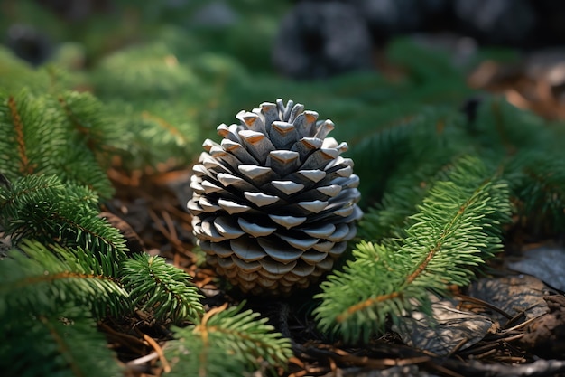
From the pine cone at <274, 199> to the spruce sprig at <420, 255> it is 2.4 inches.
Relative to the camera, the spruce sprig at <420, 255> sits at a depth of 11.4 inches.
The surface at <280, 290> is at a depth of 12.5 inches.
